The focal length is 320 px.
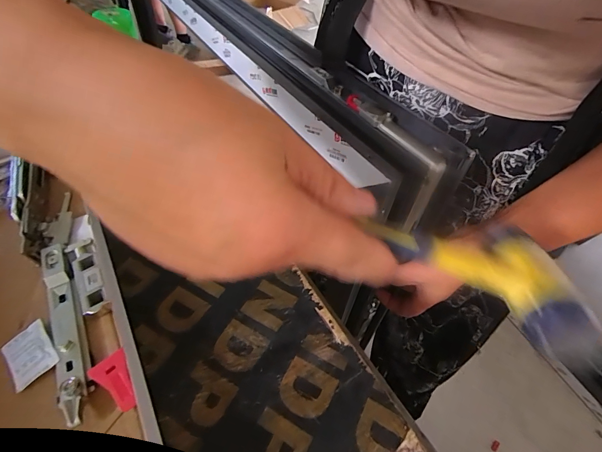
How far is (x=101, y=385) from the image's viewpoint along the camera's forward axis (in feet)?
0.62

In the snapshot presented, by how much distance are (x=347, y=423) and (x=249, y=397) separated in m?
0.06

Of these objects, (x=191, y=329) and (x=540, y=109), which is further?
(x=540, y=109)

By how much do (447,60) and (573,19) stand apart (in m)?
0.09

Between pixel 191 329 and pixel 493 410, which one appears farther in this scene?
pixel 493 410

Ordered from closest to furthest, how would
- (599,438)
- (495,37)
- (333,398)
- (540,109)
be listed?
(333,398)
(495,37)
(540,109)
(599,438)

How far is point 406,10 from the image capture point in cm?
25.2

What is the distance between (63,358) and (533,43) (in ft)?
1.22

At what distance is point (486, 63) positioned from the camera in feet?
0.80

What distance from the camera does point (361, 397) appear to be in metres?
0.20

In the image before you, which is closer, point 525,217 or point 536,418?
point 525,217

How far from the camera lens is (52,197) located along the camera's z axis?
0.31 m

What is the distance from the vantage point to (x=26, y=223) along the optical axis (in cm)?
25.5

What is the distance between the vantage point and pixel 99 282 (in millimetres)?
231

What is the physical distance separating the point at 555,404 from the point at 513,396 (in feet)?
0.40

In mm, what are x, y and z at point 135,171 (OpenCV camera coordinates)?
(-50, -17, 98)

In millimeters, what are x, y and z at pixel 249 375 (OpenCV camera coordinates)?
(-34, 97, 210)

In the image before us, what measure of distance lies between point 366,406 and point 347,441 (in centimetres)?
2.3

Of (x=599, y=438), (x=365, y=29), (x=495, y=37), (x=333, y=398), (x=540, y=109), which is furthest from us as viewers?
(x=599, y=438)

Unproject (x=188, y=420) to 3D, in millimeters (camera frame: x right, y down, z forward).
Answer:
(-67, 116, 192)

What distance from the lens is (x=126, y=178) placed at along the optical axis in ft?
0.33

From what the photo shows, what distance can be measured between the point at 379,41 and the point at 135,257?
0.28m

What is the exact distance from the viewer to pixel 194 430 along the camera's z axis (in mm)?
189
